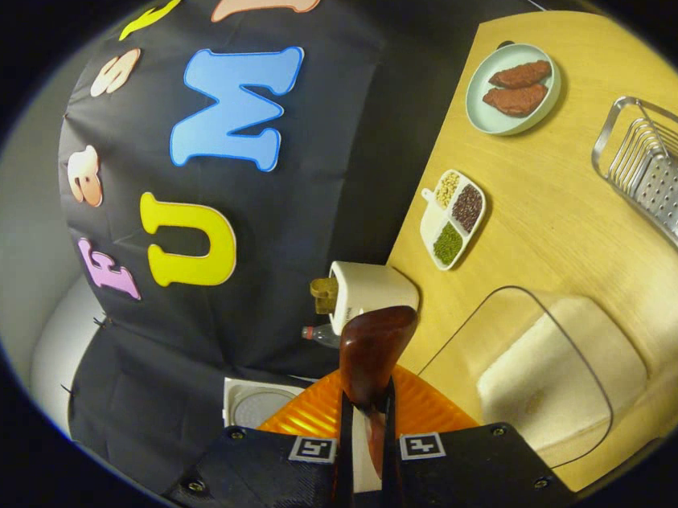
What distance separates the point at column 192, row 186 from the camera?
A. 6.4 centimetres
B. 28.9 centimetres
C. 13.6 centimetres
D. 61.3 centimetres
D
Length of the straight line joining the point at column 320, row 372 and the point at column 382, row 115?
A. 246.0 centimetres
B. 112.4 centimetres
B
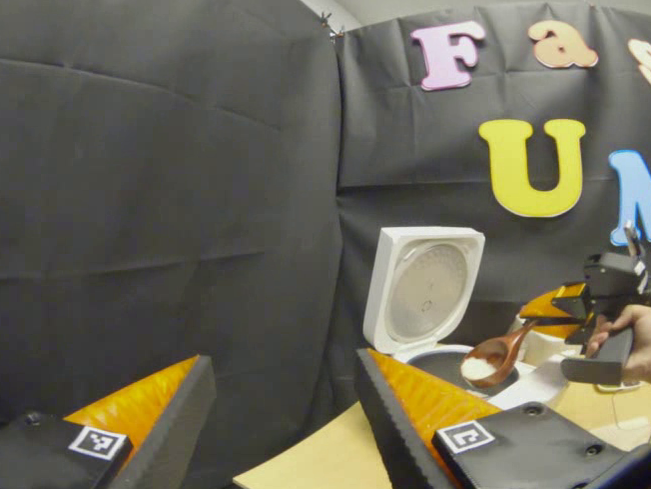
What distance separates the point at column 65, row 78 from the camera?
A. 33.0 centimetres
B. 16.4 centimetres
A
Length of the straight line joining the point at column 412, row 206 and the point at column 65, row 78?
A. 164.7 centimetres
B. 447.0 centimetres
C. 100.0 centimetres
D. 271.3 centimetres
C
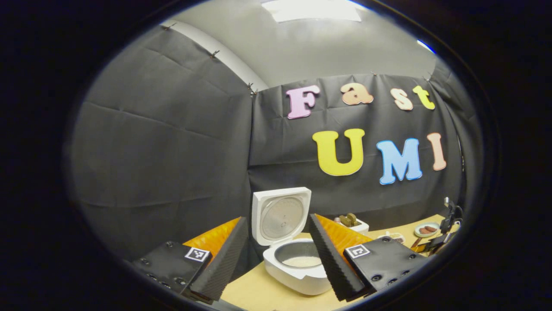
What distance separates the point at column 270, row 115 from the camera?
A. 304.2 centimetres
B. 183.5 centimetres
C. 110.7 centimetres
C
Length of the straight line joining the point at column 235, row 183 and the point at column 270, row 115?
A. 312.4 centimetres
B. 144.8 centimetres
C. 67.2 centimetres
C
